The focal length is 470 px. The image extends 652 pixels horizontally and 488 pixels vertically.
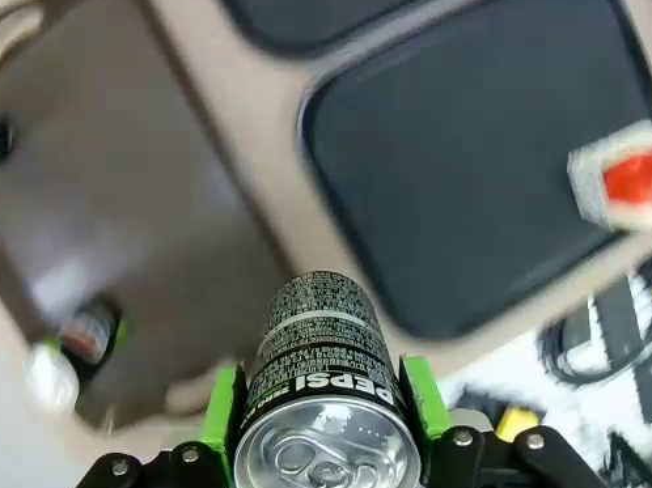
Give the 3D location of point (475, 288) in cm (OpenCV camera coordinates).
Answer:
(13.9, 4.1, 42.4)

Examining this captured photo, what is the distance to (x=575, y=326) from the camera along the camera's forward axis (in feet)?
1.95

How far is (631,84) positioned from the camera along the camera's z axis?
0.38 metres

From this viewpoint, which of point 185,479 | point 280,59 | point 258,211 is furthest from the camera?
point 258,211

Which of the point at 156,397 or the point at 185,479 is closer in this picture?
the point at 185,479

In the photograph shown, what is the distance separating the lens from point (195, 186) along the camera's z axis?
392 millimetres

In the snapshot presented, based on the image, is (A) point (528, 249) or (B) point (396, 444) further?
(A) point (528, 249)

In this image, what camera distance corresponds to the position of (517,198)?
0.40 meters

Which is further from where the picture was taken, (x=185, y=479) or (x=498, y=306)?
(x=498, y=306)

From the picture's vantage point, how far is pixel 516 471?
0.308 feet

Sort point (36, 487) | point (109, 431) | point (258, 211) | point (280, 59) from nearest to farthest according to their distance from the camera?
point (280, 59) < point (258, 211) < point (109, 431) < point (36, 487)

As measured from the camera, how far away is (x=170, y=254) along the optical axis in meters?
0.41

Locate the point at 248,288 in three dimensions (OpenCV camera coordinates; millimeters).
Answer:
(-69, 40, 416)

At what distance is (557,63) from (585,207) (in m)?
0.13

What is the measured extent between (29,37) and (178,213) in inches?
8.93

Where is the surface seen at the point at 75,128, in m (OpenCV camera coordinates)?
(-0.224, -0.103, 0.376)

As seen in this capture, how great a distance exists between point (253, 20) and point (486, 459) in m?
0.36

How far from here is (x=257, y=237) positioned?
0.41 m

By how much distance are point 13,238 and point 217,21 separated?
287mm

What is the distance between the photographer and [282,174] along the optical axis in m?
0.39

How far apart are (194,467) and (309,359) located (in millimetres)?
42

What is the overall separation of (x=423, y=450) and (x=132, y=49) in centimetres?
38.3

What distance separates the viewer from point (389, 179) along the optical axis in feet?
1.30
